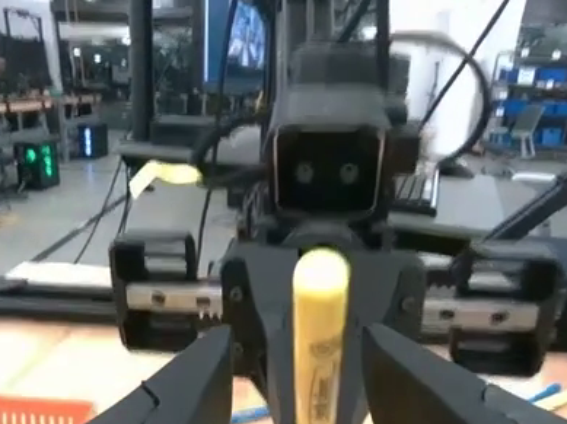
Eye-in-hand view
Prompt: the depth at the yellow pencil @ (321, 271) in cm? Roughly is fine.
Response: 9

